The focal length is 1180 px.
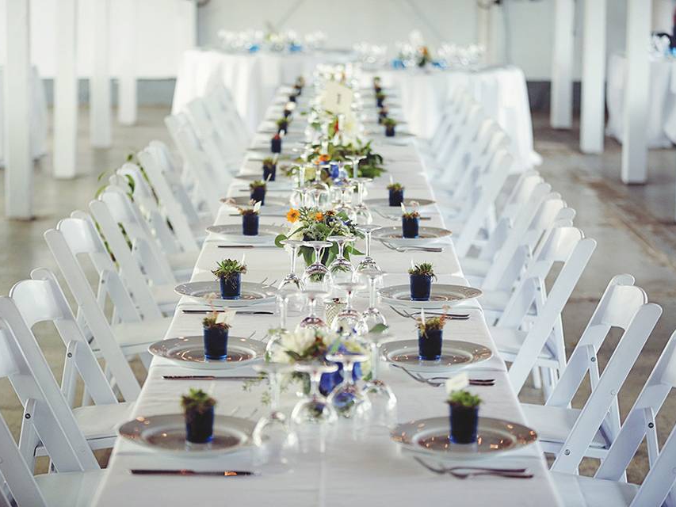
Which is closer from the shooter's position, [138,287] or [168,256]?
[138,287]

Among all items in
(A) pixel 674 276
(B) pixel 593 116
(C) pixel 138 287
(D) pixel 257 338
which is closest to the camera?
(D) pixel 257 338

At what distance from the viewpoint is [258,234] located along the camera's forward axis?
492 cm

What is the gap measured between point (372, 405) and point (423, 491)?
0.55m

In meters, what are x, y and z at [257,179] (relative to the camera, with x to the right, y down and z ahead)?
(-0.44, -0.41, 6.46)

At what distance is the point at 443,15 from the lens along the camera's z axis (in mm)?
20380

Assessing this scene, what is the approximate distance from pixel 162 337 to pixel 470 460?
2350mm

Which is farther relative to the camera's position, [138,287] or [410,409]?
[138,287]

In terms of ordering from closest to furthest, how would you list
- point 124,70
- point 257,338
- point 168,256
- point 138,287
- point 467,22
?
point 257,338 < point 138,287 < point 168,256 < point 124,70 < point 467,22

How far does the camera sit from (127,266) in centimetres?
498

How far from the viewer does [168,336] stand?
3.42 meters

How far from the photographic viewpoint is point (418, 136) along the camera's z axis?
11.5m

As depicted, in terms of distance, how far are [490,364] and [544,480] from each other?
787 millimetres

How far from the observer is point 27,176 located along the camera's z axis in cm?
954

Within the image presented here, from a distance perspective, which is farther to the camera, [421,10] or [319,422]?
[421,10]

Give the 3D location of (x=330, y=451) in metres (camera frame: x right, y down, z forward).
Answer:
(-0.02, 0.42, 2.50)

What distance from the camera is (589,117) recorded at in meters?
14.4

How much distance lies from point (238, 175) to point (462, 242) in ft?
4.27

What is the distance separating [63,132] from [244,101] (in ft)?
9.66

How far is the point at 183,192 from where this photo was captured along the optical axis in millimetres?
6967

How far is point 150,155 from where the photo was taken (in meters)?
6.36

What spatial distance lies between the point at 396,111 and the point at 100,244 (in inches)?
244

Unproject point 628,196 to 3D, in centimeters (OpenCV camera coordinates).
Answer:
(280, -55, 1137)
